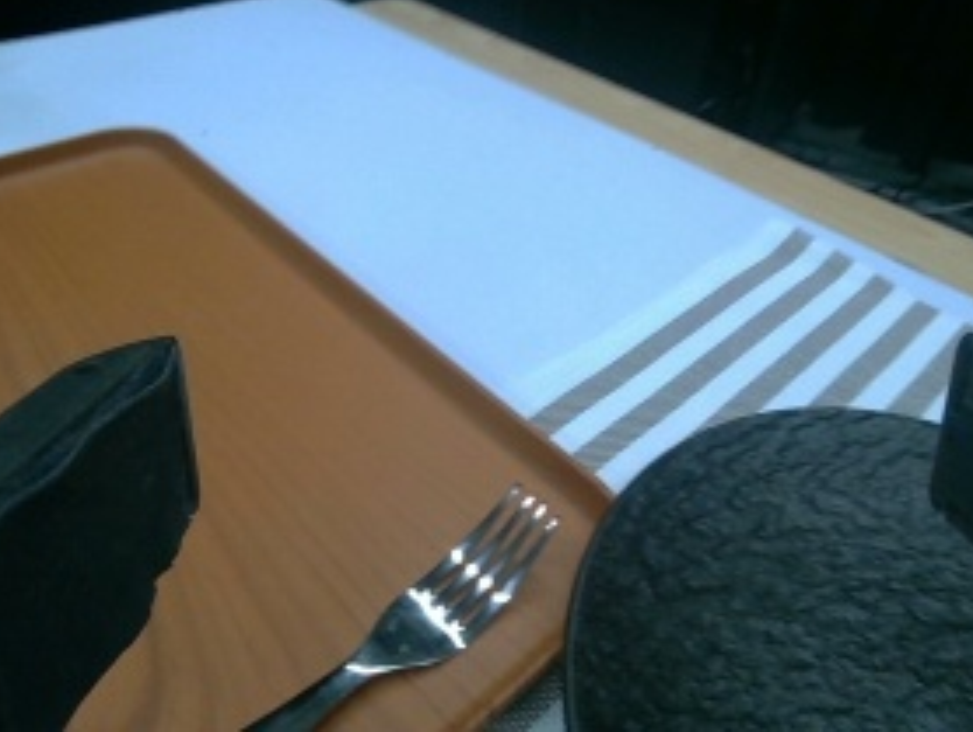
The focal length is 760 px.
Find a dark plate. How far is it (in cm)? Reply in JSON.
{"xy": [792, 604], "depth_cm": 22.2}
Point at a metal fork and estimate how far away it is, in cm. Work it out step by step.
Pixel: (439, 618)
Endpoints: (390, 611), (437, 664)
Size in pixels = √((437 - 390)² + (664 - 611)²) = 71 px
Real size ≈ 2.0 cm
Depth = focal length × real size / size in pixels = 760 × 2.0 / 71 = 21.4 cm
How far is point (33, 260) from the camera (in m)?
0.347
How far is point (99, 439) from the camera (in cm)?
6.8
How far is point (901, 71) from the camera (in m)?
1.783
